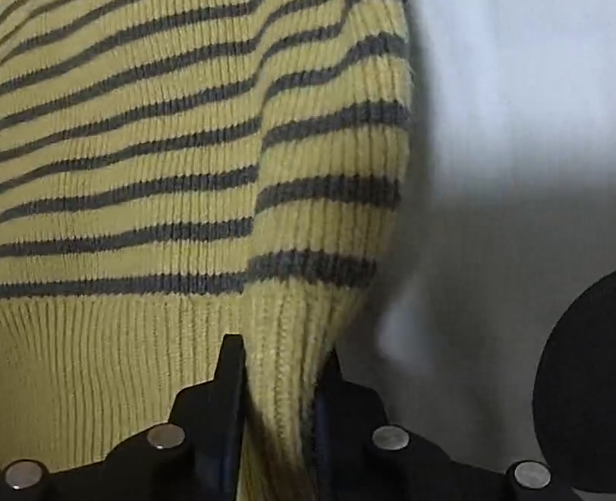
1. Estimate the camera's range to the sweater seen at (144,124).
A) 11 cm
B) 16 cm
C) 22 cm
B)
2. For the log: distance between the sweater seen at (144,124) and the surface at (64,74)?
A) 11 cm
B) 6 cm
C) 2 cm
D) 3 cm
B)
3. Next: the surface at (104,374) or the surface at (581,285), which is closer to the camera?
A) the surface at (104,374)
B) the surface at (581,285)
B)
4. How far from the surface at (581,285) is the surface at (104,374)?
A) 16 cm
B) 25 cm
A)
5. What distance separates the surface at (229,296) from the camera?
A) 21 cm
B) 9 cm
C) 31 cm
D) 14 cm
D)
